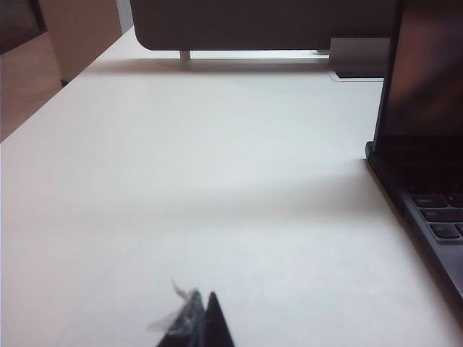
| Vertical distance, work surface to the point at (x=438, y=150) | 2.5 cm. |
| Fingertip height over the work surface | 13.0 cm. |
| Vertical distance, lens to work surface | 21.6 cm. |
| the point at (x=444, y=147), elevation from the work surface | 2.9 cm. |
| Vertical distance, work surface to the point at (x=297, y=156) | 0.0 cm. |
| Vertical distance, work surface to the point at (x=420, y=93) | 8.7 cm. |
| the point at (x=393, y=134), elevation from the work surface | 4.2 cm. |
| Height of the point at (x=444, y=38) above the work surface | 13.9 cm. |
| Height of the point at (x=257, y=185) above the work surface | 0.0 cm. |
